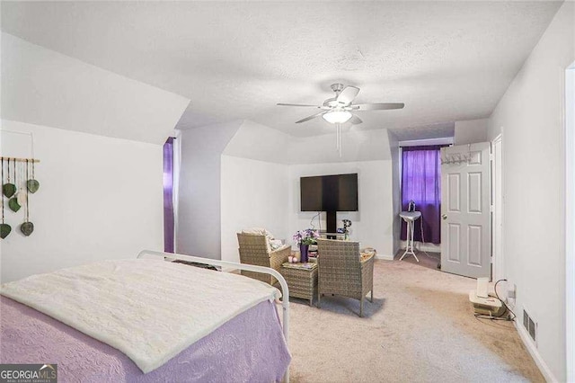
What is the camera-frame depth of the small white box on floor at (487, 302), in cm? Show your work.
Edge pixels: (469, 300), (505, 308)
Real size across the view ~ 38.6 cm
Size in the image = sqrt((505 - 469)**2 + (308 - 300)**2) = 37 px
Focal length ~ 280 px
Distance from the camera = focal length * real size / size in the image = 280 * 38.6 / 37 = 292.1 cm
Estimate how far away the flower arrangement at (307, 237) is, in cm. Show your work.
Edge pixels: (292, 236), (319, 236)
Real size across the view ~ 34.5 cm
Size in the image = 319 - 292 = 27 px
Distance from the camera = focal length * real size / size in the image = 280 * 34.5 / 27 = 357.8 cm
